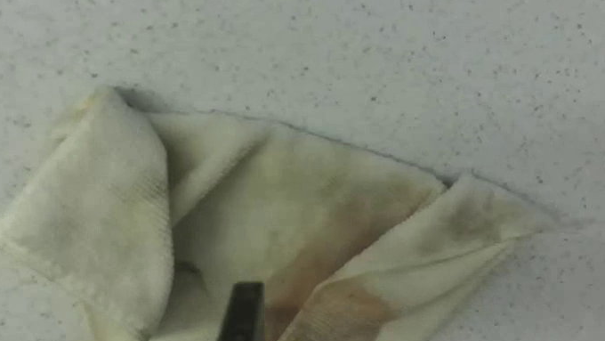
Operator: is point (x=277, y=69) more distant from the lens than point (x=45, y=264)
[A] No [B] Yes
Robot: [B] Yes
Operator: What's the spatial distance between point (x=91, y=246) and point (x=568, y=333)?
[A] 267 mm [B] 828 mm [C] 470 mm
Robot: [A] 267 mm
Operator: Depth of point (x=145, y=5) from the viewer?
[A] 561 mm [B] 278 mm [C] 1134 mm
Robot: [B] 278 mm
